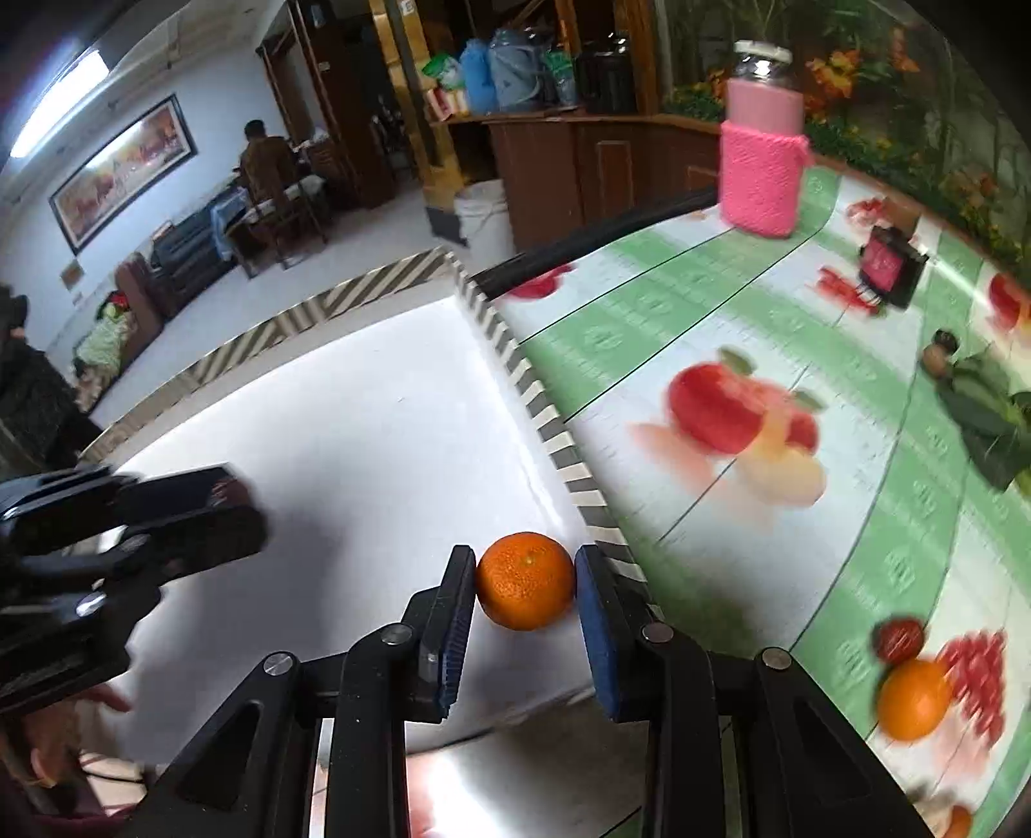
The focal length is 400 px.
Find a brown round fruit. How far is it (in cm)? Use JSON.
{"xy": [524, 574], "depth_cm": 10.7}
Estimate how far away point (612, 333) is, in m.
0.211
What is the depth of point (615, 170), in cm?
104.0
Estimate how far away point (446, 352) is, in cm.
20.6
